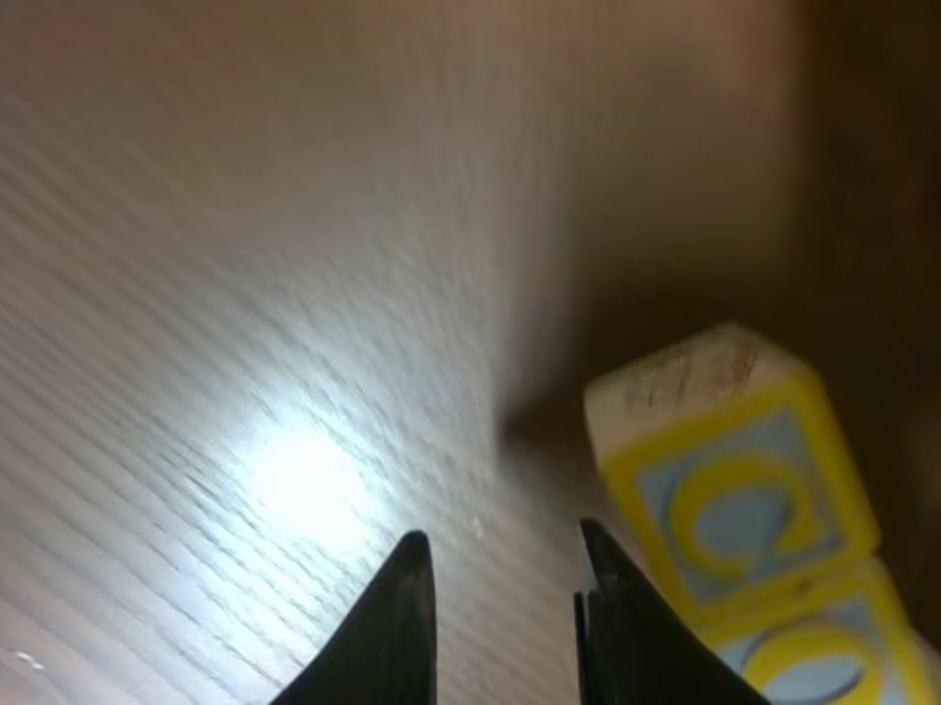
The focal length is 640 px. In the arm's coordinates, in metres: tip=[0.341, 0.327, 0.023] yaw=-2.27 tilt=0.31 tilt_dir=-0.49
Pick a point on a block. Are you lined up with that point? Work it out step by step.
Block: at (724, 463)
Spot straight below the gripper: (495, 513)
Gap right in the picture ≈ 0.032 m
Gap up in the picture ≈ 0.021 m
Picture right, in the arm's axes = (cos(yaw), sin(yaw)) = (cos(-2.27), sin(-2.27)) = (-0.644, -0.765)
Picture up, in the arm's axes = (-sin(yaw), cos(yaw)) = (0.765, -0.644)
Move = gap right × picture right + gap up × picture up = 0.032 × (-0.644, -0.765) + 0.021 × (0.765, -0.644) = (-0.005, -0.038) m
Target = tip + move = (0.341, 0.327) + (-0.005, -0.038) = (0.336, 0.289) m
Distance to move = √((-0.005)² + (-0.038)²) = 0.038 m
Lined up (within 0.02 m)? 0.038 ≥ 0.02, so no
